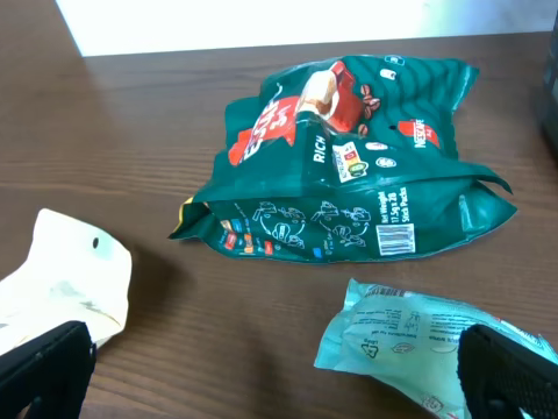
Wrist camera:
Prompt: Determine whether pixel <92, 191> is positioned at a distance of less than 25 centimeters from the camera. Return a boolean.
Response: False

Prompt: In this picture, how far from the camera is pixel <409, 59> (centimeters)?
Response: 32.7 centimeters

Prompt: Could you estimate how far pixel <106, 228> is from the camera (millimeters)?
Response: 342 millimeters

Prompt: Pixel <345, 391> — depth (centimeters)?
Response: 21.6 centimeters

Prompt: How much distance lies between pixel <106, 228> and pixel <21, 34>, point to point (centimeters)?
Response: 42.7 centimeters

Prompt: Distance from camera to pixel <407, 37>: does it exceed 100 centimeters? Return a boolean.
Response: False

